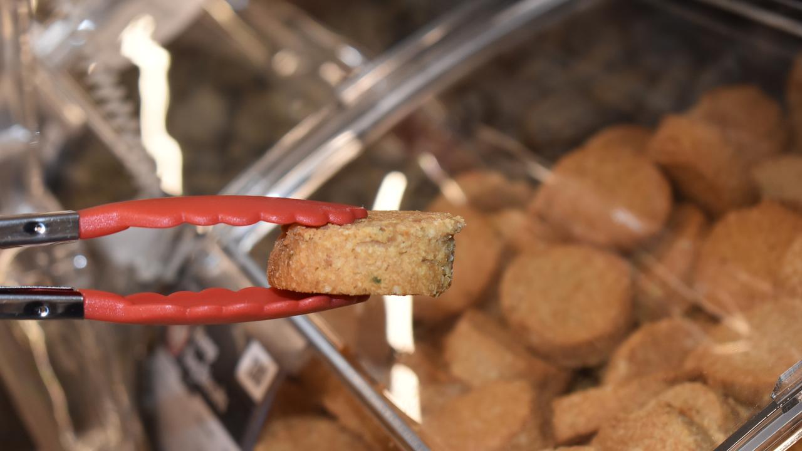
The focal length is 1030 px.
Estimate the true distance between the biscuit held by tongs located at (368, 254) and the red rubber tong grip located at (212, 213). I need it in inches. -> Approx. 2.0 in.
how big is the red rubber tong grip located at (212, 213) lengthwise
I need it in inches. -> Approx. 3.4 in.
Please report the distance between the lens and the biscuit held by tongs located at (368, 254). I need it in inches. -> Approx. 12.8 in.
